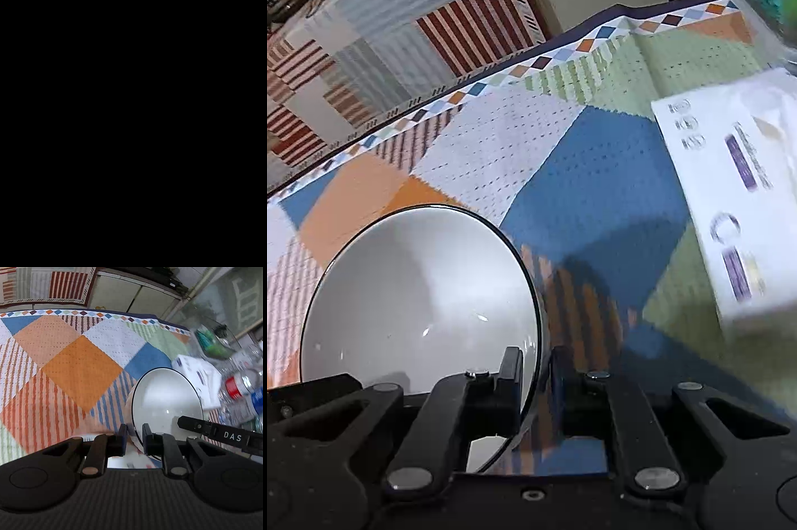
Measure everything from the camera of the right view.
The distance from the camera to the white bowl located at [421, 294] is 189 mm.
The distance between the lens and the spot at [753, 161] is 172 mm.
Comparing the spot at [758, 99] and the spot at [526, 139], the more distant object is the spot at [526, 139].
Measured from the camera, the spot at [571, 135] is 304 mm away.
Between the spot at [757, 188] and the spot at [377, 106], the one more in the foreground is the spot at [757, 188].
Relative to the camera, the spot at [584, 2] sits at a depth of 948 mm.
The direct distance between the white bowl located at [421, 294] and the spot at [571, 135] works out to 179 mm.
